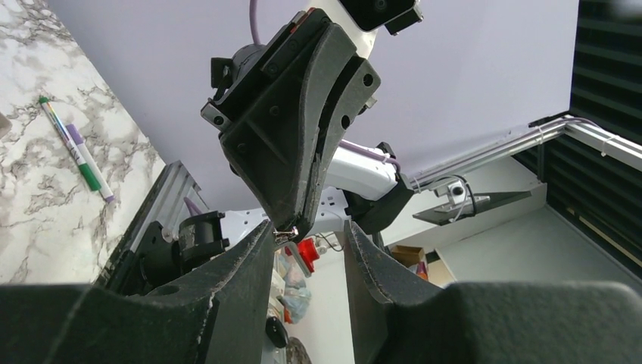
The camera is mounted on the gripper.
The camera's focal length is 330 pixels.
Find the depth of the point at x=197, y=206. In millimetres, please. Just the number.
784

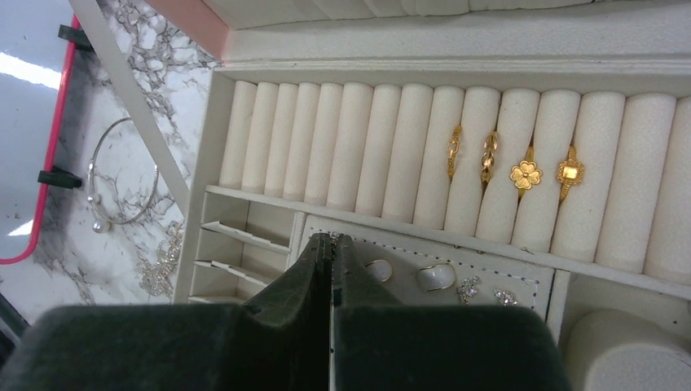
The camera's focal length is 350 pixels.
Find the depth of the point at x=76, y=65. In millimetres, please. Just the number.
408

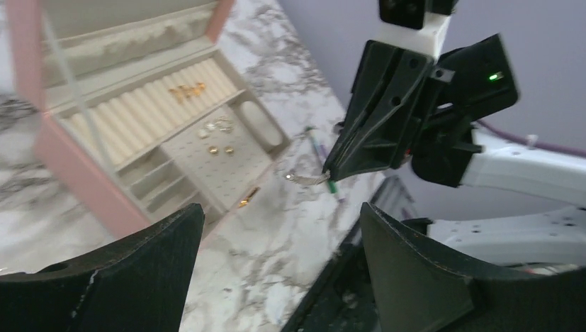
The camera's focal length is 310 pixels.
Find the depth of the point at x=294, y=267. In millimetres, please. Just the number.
465

